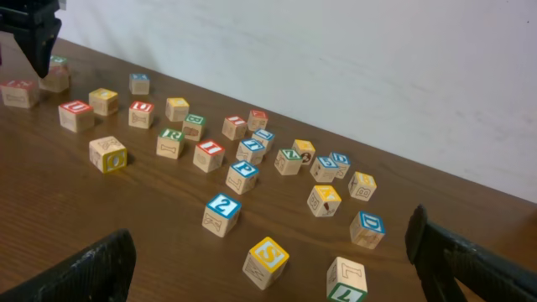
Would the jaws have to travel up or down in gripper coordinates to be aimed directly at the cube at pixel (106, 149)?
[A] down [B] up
[A]
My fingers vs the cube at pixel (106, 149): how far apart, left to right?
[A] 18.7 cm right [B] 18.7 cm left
[B]
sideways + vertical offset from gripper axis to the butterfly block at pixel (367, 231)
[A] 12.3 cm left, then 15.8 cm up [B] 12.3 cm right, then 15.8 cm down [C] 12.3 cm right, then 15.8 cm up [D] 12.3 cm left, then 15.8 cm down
[B]
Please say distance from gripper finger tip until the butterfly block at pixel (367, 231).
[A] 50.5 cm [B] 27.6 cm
[B]
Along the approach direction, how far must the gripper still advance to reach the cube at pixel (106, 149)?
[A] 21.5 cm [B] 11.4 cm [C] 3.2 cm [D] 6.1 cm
[A]
